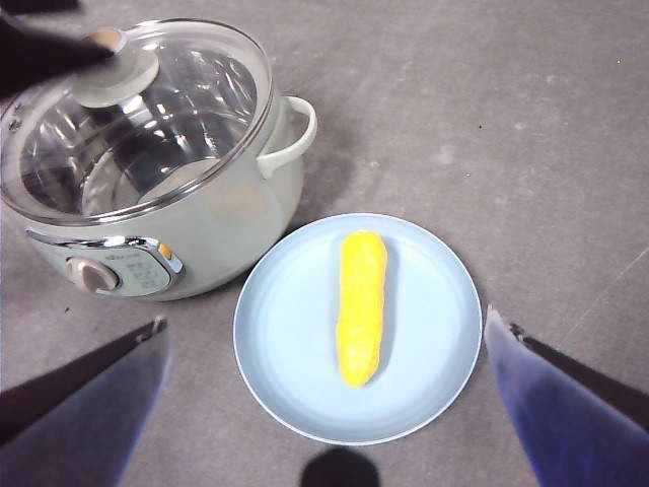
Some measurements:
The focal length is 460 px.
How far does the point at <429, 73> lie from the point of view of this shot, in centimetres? The point at <429, 73> is at a depth of 55.6 cm.
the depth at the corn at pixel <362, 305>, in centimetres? The corn at pixel <362, 305> is at a depth of 35.8 cm.
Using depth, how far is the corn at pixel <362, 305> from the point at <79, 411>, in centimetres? A string stretched from the corn at pixel <362, 305> to the point at <79, 411> would measure 28.2 cm.
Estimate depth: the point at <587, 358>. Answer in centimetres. Measured from the camera, the point at <587, 358> is 34.8 cm away.
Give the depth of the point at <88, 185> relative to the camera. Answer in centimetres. The distance from the camera to the point at <88, 185> is 43.4 cm.
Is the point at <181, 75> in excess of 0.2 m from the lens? yes
